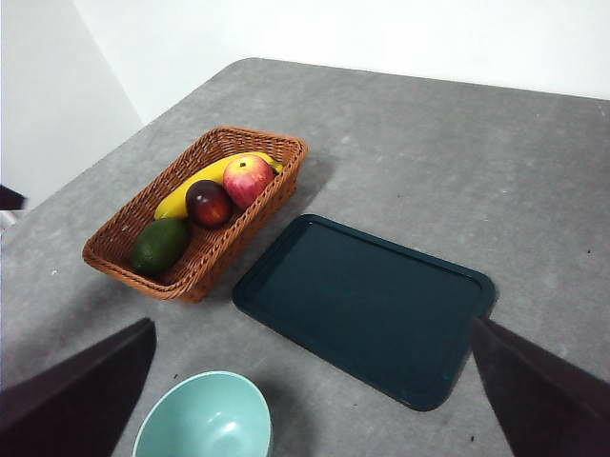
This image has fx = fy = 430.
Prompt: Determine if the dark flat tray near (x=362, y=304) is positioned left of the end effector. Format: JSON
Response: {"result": false}

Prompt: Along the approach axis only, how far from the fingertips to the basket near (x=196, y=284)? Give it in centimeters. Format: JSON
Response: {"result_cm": 33.1}

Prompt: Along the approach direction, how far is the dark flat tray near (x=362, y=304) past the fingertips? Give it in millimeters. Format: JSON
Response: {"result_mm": 311}

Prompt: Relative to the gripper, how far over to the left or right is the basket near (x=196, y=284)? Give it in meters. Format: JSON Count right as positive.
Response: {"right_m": -0.133}

